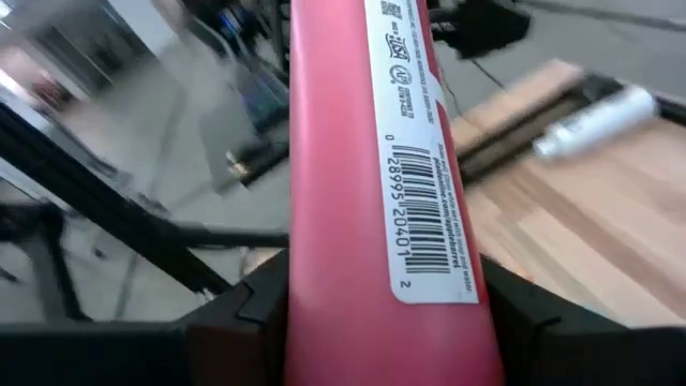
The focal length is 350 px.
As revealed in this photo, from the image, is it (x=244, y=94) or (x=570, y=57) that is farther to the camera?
(x=570, y=57)

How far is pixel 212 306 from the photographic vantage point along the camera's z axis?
0.064m

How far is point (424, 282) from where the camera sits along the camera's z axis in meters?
0.066

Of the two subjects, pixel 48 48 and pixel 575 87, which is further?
pixel 48 48

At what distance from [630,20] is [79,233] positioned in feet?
14.789

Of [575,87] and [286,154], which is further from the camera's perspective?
[286,154]

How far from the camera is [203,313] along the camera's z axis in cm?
6.1

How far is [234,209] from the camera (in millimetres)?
2339

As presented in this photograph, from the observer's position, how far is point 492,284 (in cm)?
7.5

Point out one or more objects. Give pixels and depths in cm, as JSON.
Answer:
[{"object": "white tube", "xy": [595, 118], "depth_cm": 50.9}]

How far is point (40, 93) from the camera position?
4.414 metres

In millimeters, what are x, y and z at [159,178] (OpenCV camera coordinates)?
(-1714, -151, 3224)

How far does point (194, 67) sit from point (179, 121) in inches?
58.77

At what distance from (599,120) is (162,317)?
2246 mm

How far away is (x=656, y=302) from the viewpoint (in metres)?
0.370

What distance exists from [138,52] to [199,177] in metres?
3.077

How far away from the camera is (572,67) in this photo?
2.190ft

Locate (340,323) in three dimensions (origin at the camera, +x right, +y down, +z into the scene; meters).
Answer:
(-0.001, 0.023, 0.064)
